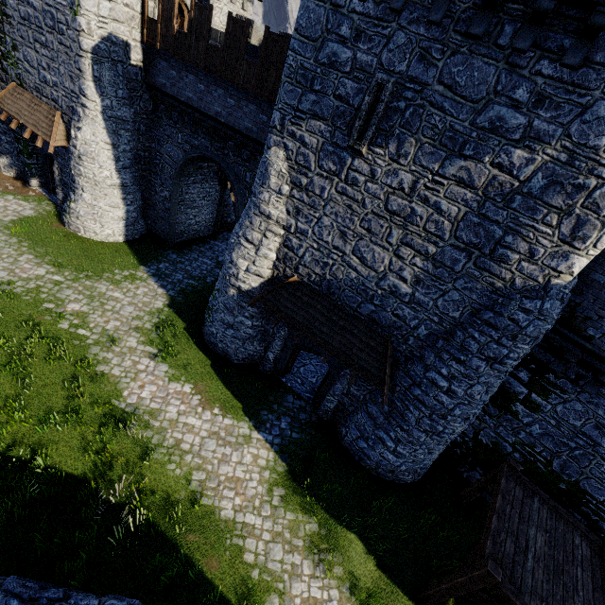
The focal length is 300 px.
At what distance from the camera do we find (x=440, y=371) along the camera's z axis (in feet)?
31.3

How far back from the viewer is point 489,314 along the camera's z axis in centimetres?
859

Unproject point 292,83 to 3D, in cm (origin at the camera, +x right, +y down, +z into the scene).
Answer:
(-30, -662, 915)

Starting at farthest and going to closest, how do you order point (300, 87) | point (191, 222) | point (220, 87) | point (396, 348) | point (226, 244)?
point (226, 244) > point (191, 222) > point (220, 87) > point (396, 348) > point (300, 87)

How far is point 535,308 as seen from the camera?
791 cm

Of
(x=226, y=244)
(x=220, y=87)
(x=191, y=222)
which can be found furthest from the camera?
(x=226, y=244)

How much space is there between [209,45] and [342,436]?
17331mm

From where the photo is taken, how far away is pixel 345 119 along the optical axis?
876 cm

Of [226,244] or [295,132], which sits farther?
[226,244]

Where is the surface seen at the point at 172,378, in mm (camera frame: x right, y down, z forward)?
(-5358, 3137, 12469)

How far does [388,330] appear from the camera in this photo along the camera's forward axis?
1050 cm

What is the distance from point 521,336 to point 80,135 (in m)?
20.5

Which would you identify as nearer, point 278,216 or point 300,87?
point 300,87

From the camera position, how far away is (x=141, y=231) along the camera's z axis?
19484mm

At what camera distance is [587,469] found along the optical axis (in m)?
10.0

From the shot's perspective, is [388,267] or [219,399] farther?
[219,399]

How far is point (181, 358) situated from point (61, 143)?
510 inches

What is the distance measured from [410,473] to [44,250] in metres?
20.2

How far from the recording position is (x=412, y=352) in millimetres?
10336

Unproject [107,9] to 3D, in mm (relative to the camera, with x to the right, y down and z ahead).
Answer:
(-8313, -12460, 12883)

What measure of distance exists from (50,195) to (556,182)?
2601cm

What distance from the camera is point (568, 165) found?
6.76 m

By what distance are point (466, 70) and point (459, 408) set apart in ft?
30.0
